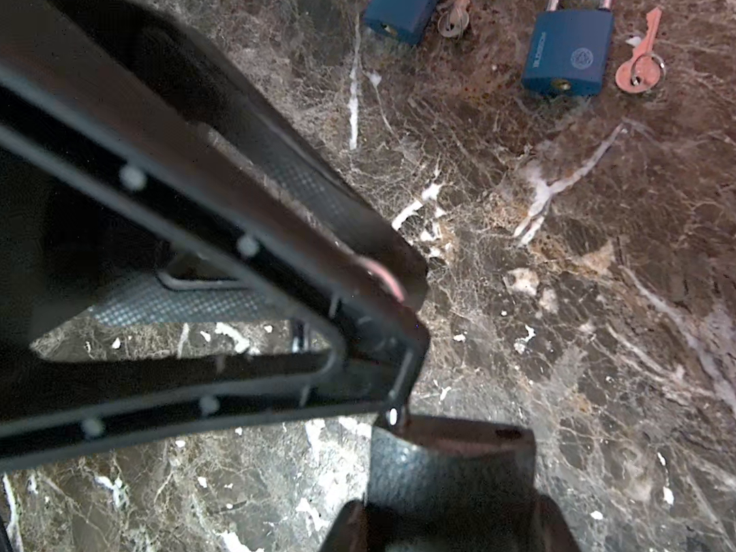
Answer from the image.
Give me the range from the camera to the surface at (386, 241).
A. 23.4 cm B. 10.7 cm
B

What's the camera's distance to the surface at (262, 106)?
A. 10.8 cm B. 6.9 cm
A

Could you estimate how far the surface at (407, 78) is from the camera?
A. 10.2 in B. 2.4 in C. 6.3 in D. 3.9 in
A

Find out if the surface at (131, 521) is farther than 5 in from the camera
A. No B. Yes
B

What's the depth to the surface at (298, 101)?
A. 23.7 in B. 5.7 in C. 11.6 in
C

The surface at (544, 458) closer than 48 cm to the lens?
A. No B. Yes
B

